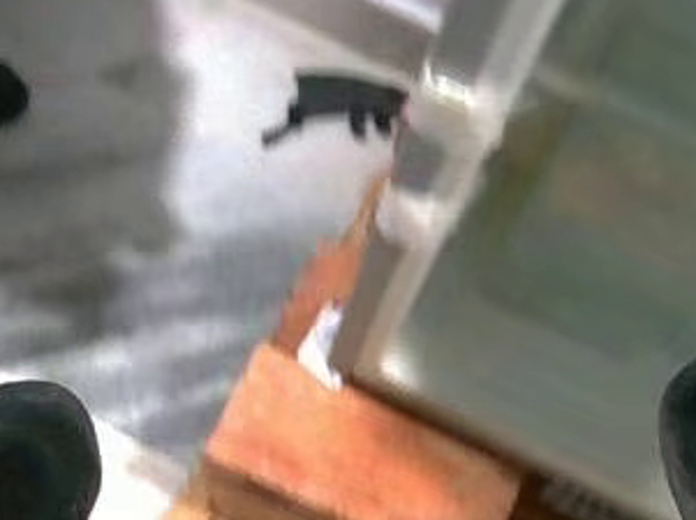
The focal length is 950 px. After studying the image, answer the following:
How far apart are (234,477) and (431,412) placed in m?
0.138

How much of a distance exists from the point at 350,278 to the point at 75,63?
426mm

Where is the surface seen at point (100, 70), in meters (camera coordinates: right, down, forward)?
(-0.239, -0.181, 0.916)

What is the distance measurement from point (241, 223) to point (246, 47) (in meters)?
0.193

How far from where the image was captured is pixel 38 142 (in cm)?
88.1

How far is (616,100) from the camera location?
429mm

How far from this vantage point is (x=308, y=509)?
0.598 meters

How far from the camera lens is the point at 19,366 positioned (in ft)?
2.585

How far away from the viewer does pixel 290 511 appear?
62.3cm

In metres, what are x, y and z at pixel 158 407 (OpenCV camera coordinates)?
(-0.162, 0.128, 0.784)

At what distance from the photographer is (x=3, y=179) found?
0.864 m

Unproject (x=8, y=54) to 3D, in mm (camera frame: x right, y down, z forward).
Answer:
(-328, -197, 911)

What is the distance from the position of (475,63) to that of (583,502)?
0.557m

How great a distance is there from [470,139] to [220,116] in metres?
0.594

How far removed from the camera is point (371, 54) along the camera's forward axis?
96.5 centimetres

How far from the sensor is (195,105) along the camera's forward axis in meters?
0.914

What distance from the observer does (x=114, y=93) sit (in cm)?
90.8

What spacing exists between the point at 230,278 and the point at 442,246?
43.5 centimetres
